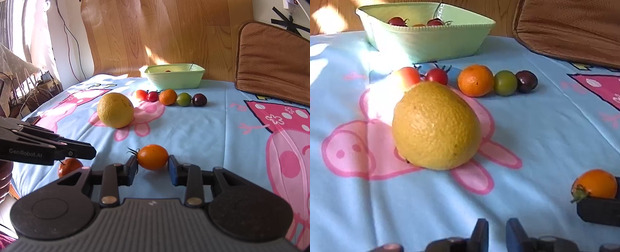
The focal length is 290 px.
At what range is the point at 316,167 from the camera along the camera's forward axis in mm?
198

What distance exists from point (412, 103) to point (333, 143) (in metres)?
0.084

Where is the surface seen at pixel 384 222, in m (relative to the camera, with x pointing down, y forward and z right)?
(0.060, 0.172, -0.053)

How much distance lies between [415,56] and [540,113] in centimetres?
17.3

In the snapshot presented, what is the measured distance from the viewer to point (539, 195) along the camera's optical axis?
210 millimetres

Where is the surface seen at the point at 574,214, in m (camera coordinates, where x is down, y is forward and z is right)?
(0.066, 0.201, 0.082)

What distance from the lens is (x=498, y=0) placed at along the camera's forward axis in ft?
1.811

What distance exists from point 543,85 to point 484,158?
181 mm

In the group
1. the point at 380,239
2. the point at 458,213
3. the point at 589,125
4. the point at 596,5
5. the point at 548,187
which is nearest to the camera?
the point at 380,239

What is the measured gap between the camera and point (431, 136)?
184 mm

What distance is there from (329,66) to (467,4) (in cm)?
31.5

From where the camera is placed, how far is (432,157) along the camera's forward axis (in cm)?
19.1

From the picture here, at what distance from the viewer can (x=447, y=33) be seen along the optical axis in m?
0.357

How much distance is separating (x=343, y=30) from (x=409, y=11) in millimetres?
129

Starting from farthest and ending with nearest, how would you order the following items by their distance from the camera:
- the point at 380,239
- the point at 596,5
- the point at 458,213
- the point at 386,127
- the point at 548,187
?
the point at 596,5, the point at 386,127, the point at 548,187, the point at 458,213, the point at 380,239

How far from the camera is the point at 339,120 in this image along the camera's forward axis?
0.808 ft

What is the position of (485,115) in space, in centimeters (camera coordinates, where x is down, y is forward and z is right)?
(-1.1, 28.9, 2.0)

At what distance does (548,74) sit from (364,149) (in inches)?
11.43

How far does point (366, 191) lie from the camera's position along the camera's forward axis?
7.41 inches

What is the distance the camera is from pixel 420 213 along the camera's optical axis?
183mm

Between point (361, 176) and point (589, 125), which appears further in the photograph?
point (589, 125)

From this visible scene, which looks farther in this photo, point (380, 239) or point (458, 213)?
point (458, 213)

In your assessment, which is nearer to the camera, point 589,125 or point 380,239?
point 380,239
